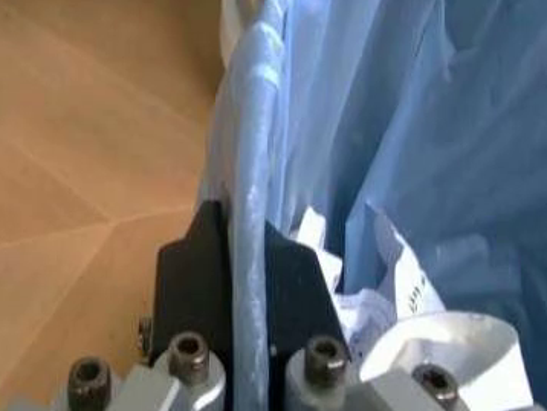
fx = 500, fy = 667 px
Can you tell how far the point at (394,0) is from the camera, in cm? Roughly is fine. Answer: 20 cm
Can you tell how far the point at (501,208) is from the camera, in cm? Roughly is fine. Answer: 25 cm
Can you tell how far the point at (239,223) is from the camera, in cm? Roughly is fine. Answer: 10 cm
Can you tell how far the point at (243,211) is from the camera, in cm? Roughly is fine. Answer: 10 cm
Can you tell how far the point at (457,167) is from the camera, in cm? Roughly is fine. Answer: 24 cm
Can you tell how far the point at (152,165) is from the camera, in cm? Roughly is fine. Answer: 57 cm
